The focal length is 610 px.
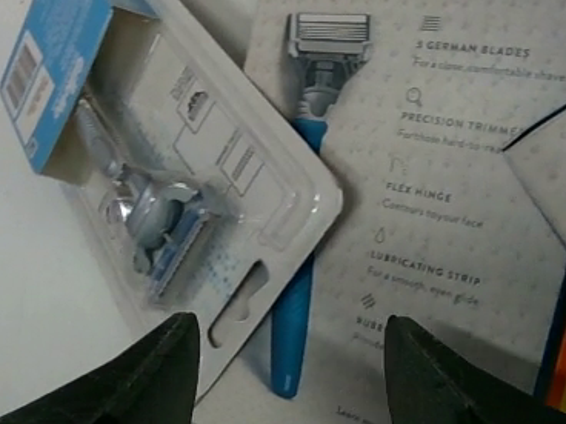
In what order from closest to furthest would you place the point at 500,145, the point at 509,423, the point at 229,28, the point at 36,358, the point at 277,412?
the point at 509,423
the point at 500,145
the point at 277,412
the point at 229,28
the point at 36,358

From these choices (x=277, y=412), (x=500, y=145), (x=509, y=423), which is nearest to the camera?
(x=509, y=423)

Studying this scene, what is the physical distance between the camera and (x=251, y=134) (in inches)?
7.76

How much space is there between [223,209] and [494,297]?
0.292 feet

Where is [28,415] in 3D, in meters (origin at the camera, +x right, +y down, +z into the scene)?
(-0.036, 0.029, 0.084)

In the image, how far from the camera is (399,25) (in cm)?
17.4

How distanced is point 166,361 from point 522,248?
0.304 ft

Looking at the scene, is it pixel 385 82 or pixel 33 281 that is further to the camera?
pixel 33 281

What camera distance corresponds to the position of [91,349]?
0.941ft

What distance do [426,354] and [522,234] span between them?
5.9 centimetres

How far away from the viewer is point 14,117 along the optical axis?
0.912 ft

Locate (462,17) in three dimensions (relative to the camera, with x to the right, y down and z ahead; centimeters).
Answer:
(4.8, -5.2, 16.4)

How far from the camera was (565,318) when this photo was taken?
14.5 centimetres

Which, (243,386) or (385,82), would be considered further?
(243,386)

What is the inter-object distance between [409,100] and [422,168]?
19 mm

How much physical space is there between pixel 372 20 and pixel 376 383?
0.105 m

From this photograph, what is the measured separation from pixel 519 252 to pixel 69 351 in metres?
0.225

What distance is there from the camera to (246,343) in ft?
0.645

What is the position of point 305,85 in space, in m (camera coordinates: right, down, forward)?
(0.007, -0.039, 0.190)

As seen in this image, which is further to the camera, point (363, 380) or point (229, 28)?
point (229, 28)

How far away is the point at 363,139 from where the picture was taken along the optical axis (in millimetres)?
178

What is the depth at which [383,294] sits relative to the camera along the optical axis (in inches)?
6.75

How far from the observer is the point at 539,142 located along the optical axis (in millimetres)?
120
